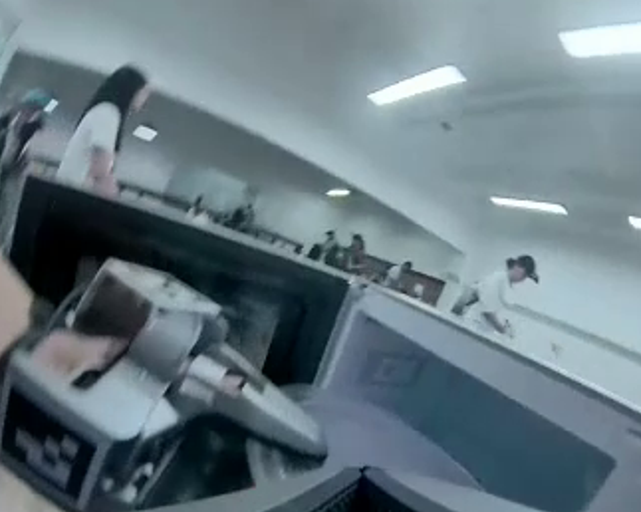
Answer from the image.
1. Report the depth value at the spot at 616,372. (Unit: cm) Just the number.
272
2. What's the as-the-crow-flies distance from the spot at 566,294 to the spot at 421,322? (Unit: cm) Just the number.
509
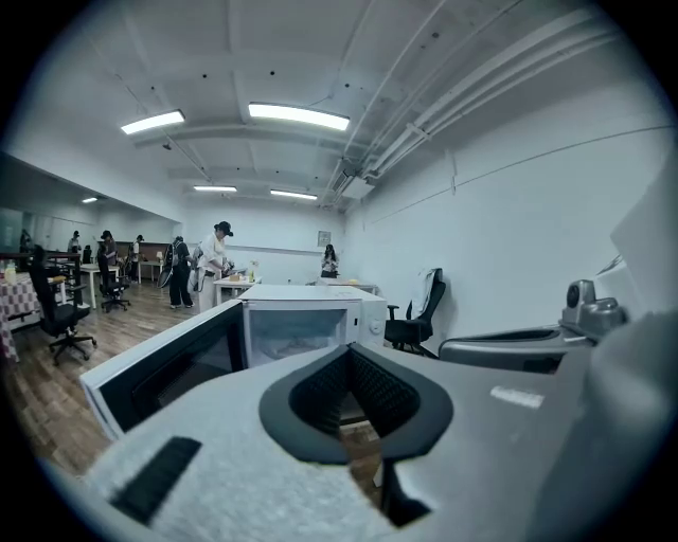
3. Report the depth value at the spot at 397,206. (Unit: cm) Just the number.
278
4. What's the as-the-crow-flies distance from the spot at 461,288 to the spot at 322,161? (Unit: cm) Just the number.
362
